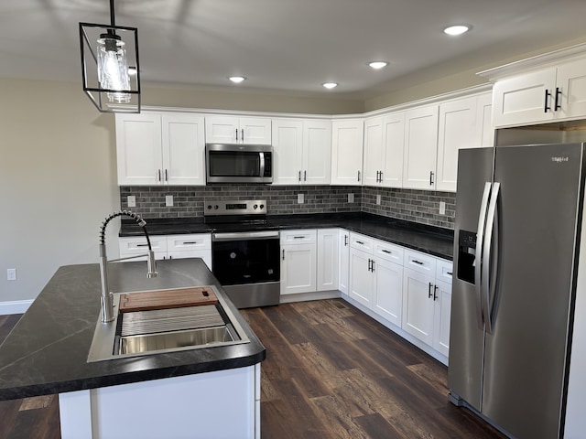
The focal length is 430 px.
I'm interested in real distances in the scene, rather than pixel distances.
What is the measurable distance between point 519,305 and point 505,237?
0.36 metres

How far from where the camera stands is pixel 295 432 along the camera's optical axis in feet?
8.23

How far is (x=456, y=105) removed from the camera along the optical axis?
11.4 feet

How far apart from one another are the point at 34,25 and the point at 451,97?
2.98m

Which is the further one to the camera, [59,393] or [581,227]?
[581,227]

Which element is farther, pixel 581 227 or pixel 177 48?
pixel 177 48

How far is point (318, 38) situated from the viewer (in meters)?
2.87

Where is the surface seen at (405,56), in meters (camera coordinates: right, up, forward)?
(0.85, 1.24, 3.29)

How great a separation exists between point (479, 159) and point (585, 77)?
64 centimetres

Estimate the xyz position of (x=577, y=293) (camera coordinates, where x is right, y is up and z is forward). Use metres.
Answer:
(1.33, -0.34, 2.02)

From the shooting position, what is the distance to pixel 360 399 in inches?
113

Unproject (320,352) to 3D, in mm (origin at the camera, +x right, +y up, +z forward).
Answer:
(231, -1100, 3576)

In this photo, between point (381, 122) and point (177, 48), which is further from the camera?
point (381, 122)

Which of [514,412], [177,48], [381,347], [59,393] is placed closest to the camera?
[59,393]

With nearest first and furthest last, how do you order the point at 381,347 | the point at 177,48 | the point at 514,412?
1. the point at 514,412
2. the point at 177,48
3. the point at 381,347

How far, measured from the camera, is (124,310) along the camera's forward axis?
1.99 metres

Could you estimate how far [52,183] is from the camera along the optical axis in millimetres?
4512

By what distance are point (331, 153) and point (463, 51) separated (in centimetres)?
216

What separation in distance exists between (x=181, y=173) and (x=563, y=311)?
3646 mm

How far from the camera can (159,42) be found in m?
2.96

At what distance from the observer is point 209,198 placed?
4.97 meters

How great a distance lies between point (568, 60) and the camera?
2221 mm

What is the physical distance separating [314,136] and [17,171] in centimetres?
315
